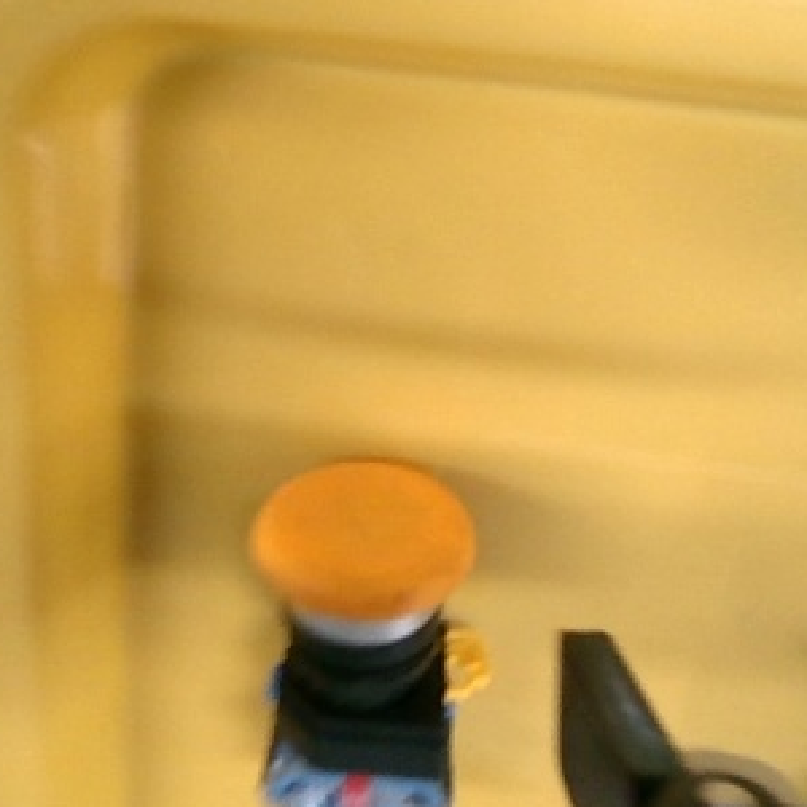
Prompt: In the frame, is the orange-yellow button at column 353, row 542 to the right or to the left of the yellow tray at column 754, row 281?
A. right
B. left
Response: B. left

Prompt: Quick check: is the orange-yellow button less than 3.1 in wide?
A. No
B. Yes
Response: B. Yes

